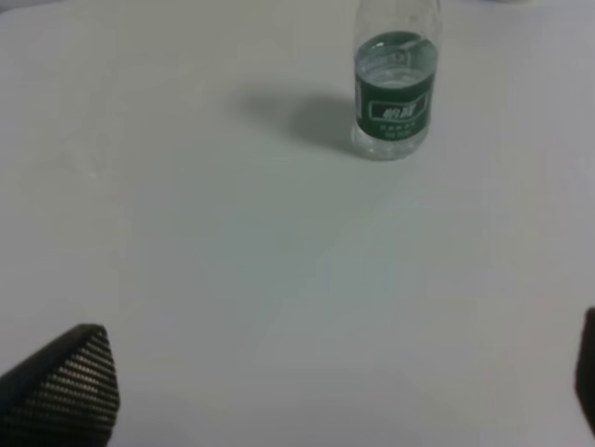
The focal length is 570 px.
The bottle located at (395, 93) is how far from the camera? Give it in mm.
393
How far apart, point to point, are the bottle located at (395, 93) and the worktop located at (186, 233)? Give it in mm.
186
Okay, the point at (155, 312) versus the point at (114, 143): which one's closer to the camera?
point at (155, 312)
